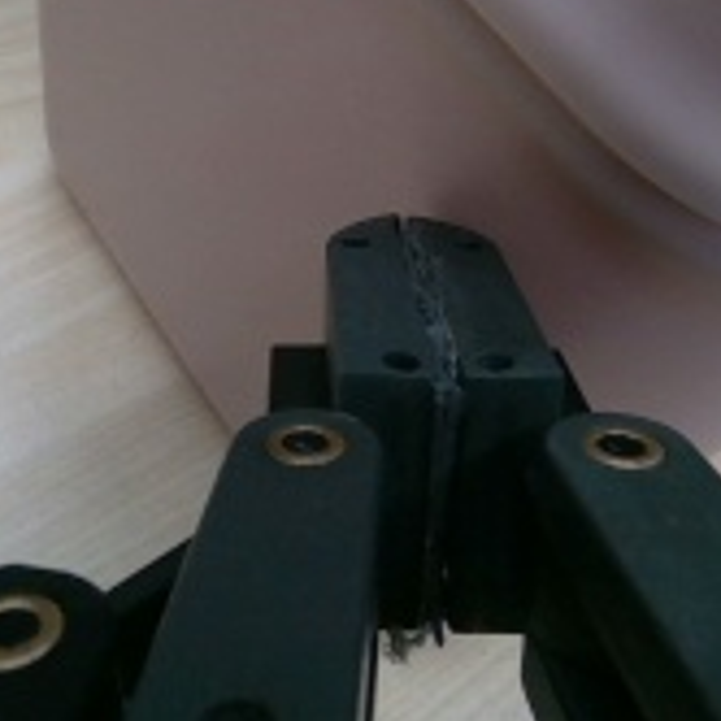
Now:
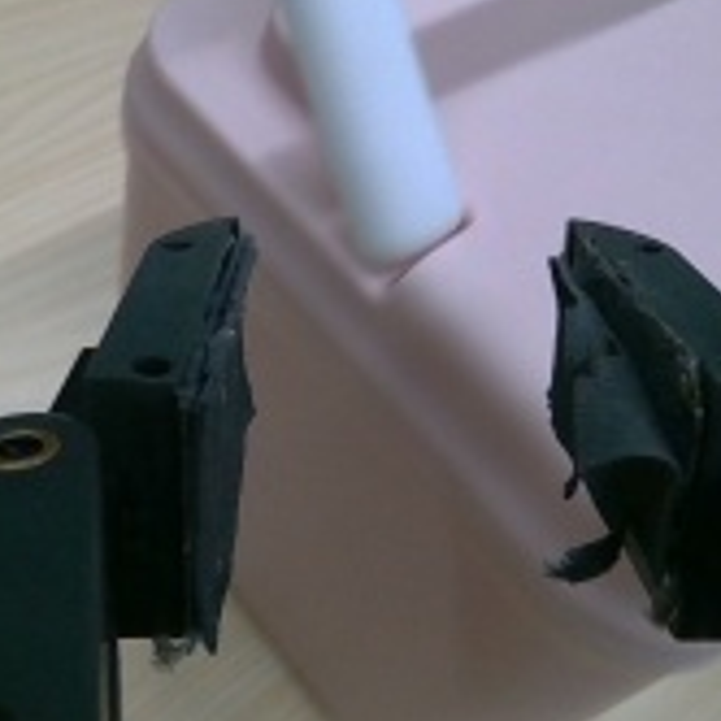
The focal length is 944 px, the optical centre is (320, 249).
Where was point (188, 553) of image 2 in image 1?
on the gripper
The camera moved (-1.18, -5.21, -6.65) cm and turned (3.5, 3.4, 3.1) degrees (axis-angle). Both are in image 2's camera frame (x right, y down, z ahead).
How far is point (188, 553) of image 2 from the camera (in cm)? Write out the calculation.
Same point in image 1: it moves with the camera, so can't triangulate
Estimated depth ≈ 7.6 cm
